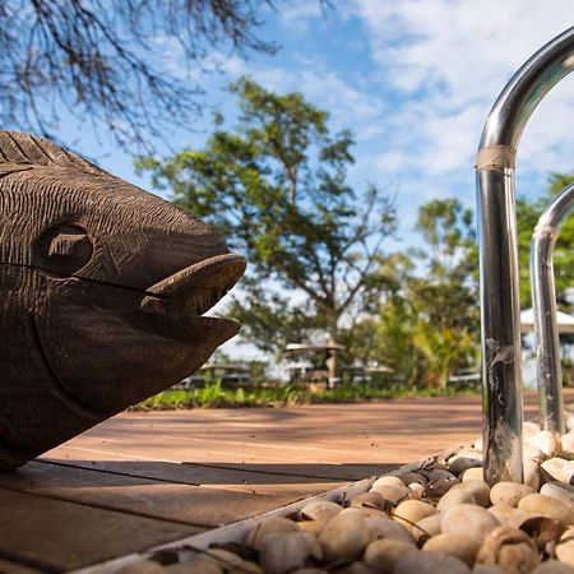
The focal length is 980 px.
**Question:** how long is the thing, the smooth river stone located at column 468, row 521
(Unit: meters)
**Answer:** Looks like 0.057 m.

